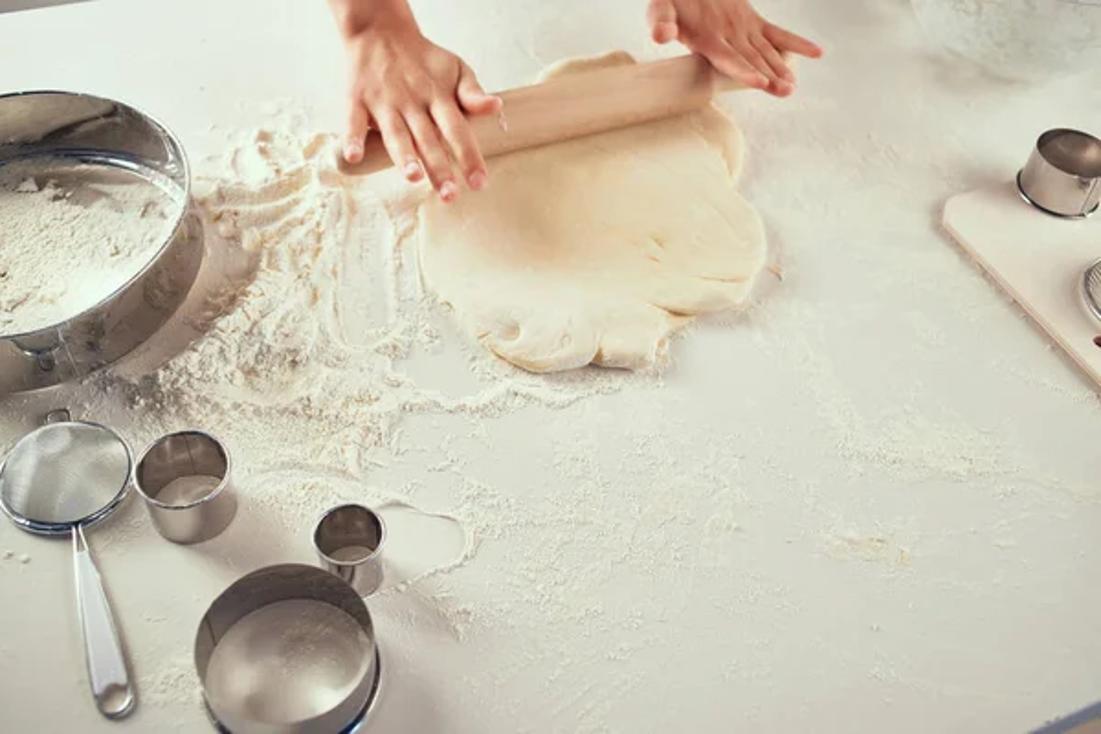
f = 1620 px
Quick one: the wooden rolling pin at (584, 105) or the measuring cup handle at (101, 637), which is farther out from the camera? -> The wooden rolling pin is farther.
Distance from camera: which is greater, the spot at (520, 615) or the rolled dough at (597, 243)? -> The farther one is the rolled dough at (597, 243).
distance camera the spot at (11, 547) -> Maybe 996 mm.
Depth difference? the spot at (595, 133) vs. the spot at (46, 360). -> Something like 192 mm.
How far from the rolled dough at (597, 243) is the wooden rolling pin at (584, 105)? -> The distance is about 110 mm.
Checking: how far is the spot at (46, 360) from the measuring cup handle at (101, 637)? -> 197 mm
